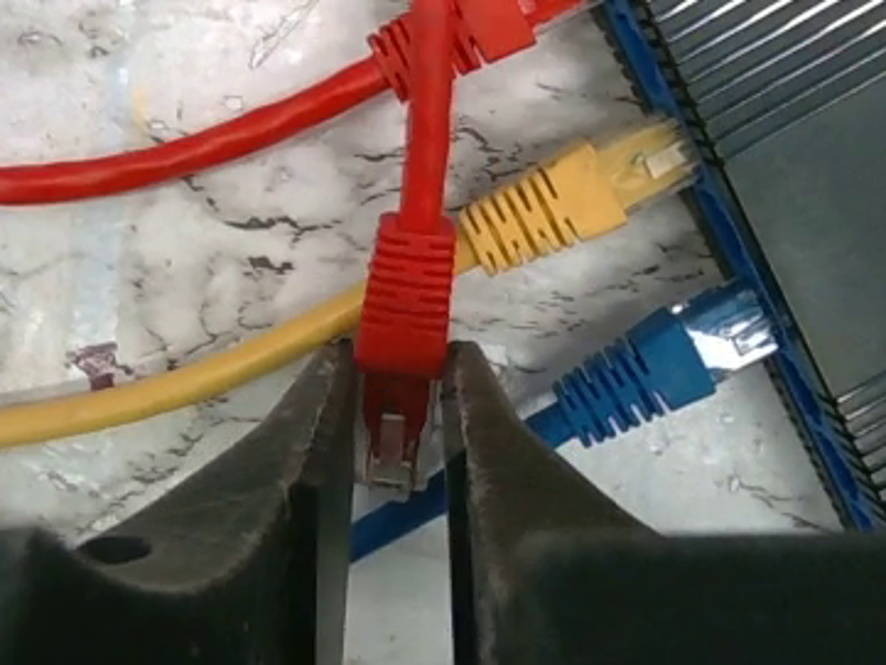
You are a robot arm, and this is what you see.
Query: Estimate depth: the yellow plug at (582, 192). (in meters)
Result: 0.137 meters
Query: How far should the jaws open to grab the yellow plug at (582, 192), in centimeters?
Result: 1.3 centimeters
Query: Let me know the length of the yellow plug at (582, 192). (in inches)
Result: 1.4 inches
